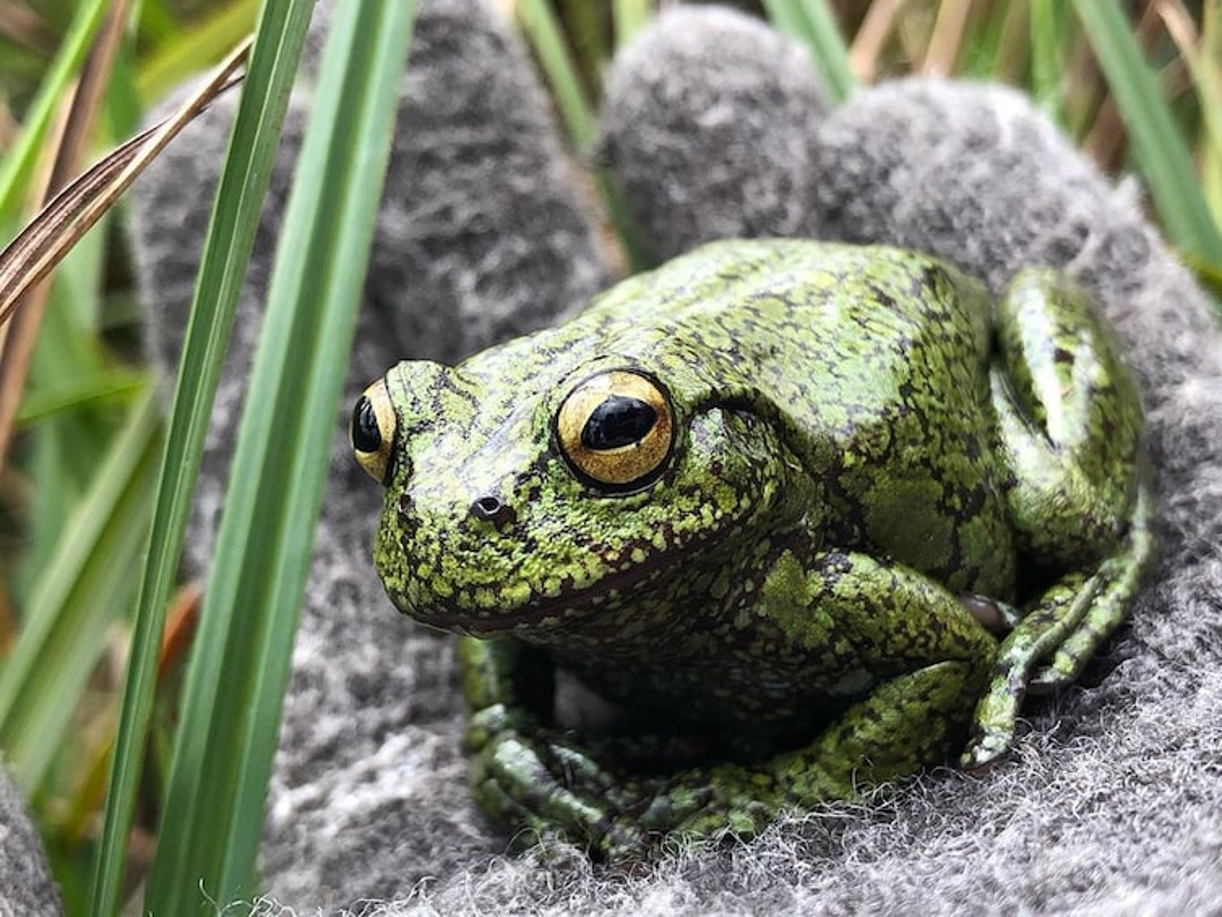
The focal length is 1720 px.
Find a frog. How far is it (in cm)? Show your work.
Position in the image: (760, 531)
Edges: (403, 609), (1143, 447)
Apparent span = √((1143 − 403)² + (609 − 447)²) = 758 px
Physical span ≈ 3.9 cm
Depth = focal length × physical span / apparent span = 1720 × 3.9 / 758 = 8.8 cm
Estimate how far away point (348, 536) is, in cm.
11.1
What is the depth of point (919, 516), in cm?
9.1
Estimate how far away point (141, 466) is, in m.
0.12
